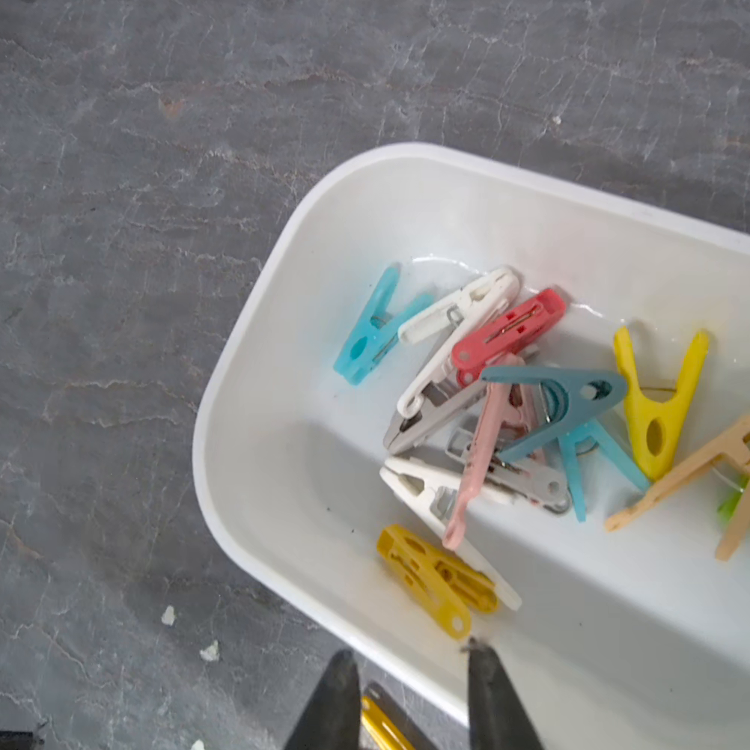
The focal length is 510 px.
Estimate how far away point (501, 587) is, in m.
0.208
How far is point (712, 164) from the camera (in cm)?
23.3
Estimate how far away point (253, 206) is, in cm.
29.9
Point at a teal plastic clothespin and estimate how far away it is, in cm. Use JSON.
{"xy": [370, 344], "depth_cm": 24.2}
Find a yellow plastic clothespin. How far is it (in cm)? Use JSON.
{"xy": [439, 578], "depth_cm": 20.3}
